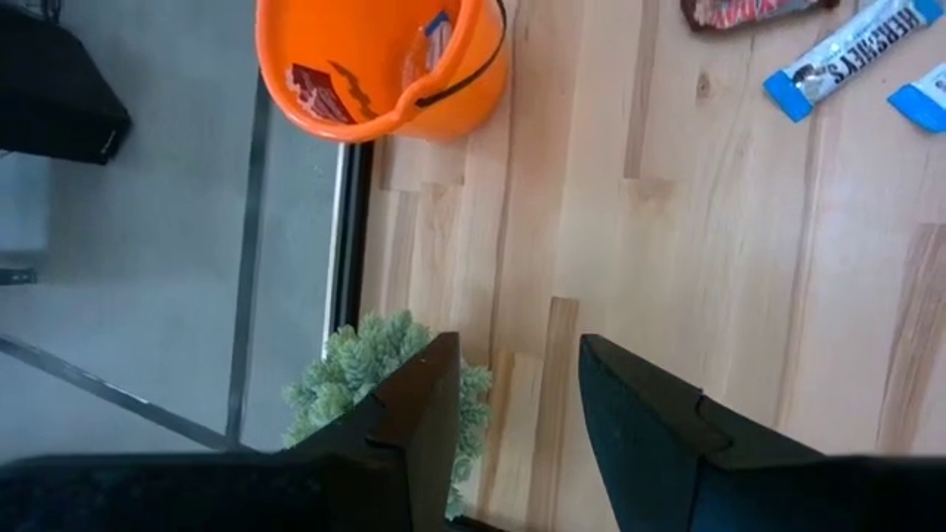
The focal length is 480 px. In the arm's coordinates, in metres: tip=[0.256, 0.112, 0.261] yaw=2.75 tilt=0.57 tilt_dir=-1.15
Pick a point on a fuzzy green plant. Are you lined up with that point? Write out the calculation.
Fuzzy green plant: at (365, 352)
Spot straight below the gripper: (646, 307)
Offset right in the image ≈ -0.161 m
Offset up in the image ≈ -0.026 m
Image right, in the arm's axes = (cos(yaw), sin(yaw)) = (cos(2.75), sin(2.75)) = (-0.924, 0.382)
Image up, in the arm's axes = (-sin(yaw), cos(yaw)) = (-0.382, -0.924)
Move = offset right * image right + offset up * image up = -0.161 * (-0.924, 0.382) + (-0.026) * (-0.382, -0.924) = (0.159, -0.037) m
Goal = tip + move = (0.256, 0.112) + (0.159, -0.037) = (0.415, 0.075) m
Distance to move = sqrt(0.159^2 + (-0.037)^2) = 0.163 m
Lined up (within 0.02 m)? 0.163 >= 0.02, so no
